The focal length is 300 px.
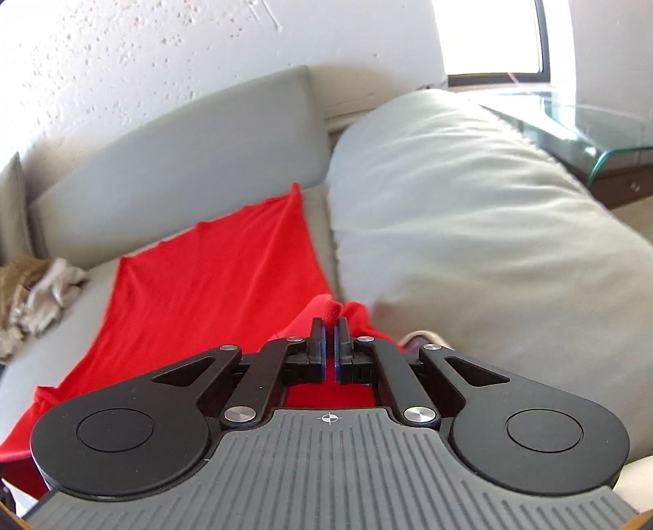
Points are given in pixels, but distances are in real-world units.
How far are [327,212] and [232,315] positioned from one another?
9.20 inches

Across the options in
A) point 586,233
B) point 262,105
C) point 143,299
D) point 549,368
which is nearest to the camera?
point 549,368

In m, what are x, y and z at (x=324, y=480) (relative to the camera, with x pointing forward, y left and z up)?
(0.040, 0.002, -0.037)

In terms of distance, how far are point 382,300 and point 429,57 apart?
25.84 inches

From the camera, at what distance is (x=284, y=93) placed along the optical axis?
52.2 cm

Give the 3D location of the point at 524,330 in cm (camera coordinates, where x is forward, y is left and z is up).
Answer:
(16.7, -12.4, -4.7)

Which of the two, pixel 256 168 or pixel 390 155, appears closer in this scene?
pixel 390 155

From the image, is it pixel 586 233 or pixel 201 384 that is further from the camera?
pixel 586 233

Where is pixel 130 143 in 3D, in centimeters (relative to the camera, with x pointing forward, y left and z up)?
(53.4, 45.7, 25.9)

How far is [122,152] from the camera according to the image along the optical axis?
537mm

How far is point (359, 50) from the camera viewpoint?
0.58m

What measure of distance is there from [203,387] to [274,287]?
0.913 feet

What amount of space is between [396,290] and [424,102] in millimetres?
399

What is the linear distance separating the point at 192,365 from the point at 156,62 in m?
0.77

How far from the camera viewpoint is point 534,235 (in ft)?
0.67

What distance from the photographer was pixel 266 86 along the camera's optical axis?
1.695 feet

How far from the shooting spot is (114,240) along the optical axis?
584 mm

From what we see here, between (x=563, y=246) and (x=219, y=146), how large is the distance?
0.58m

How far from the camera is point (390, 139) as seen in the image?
43.4 centimetres

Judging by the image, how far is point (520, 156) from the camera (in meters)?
0.28

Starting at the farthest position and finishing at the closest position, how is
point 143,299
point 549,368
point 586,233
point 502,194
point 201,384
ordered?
point 143,299
point 502,194
point 586,233
point 549,368
point 201,384

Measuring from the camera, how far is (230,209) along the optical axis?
1.873 feet

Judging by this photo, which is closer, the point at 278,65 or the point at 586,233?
the point at 586,233
